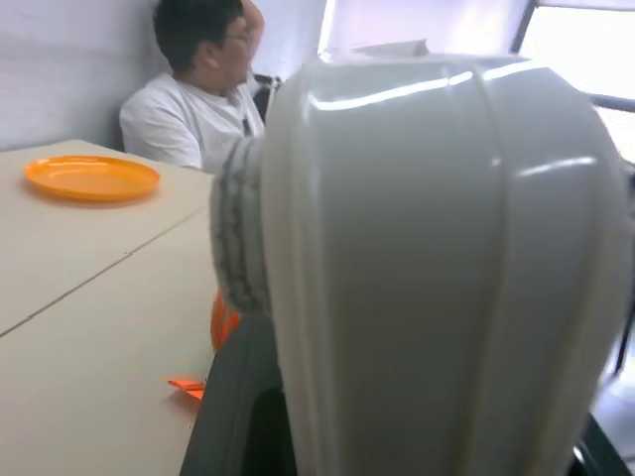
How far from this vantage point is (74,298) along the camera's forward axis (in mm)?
340

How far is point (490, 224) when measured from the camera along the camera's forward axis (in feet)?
0.168

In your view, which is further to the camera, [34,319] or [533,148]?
[34,319]

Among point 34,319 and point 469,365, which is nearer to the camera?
point 469,365

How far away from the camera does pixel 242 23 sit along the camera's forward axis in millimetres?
948

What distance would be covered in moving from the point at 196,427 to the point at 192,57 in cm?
102.2

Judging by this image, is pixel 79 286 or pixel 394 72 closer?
pixel 394 72

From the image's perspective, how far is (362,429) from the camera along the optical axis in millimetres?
62

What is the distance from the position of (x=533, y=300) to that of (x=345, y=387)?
2.9 centimetres

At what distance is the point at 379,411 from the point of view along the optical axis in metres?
0.061

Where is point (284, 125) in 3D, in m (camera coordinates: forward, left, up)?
(0.055, 0.005, 0.016)

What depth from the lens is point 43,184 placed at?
494mm

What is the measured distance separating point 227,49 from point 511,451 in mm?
1046

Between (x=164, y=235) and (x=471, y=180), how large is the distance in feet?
1.550

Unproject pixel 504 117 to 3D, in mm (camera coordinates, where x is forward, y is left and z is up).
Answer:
(55, -26, 17)

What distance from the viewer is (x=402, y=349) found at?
56mm

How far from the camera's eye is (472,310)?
0.054 m

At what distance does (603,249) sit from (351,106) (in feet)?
0.128

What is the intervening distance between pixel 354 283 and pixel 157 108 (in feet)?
2.982

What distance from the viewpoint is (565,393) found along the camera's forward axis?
60 millimetres

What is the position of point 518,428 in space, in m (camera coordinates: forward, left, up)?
(0.061, -0.032, -0.030)
